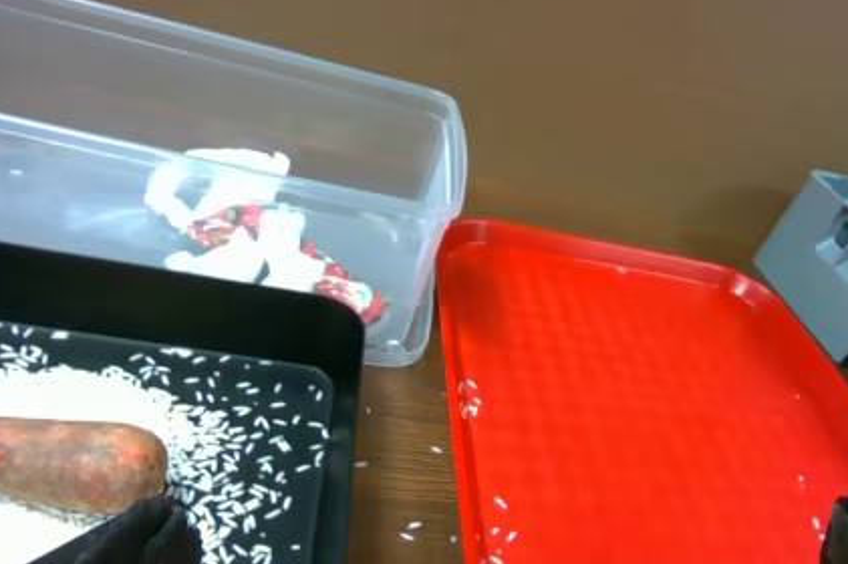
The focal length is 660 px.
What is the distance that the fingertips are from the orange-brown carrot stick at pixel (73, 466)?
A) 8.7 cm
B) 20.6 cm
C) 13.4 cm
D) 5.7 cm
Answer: B
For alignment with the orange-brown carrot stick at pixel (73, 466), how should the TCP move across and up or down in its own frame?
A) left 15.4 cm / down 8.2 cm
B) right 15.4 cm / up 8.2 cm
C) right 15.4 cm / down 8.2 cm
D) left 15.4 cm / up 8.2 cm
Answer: A
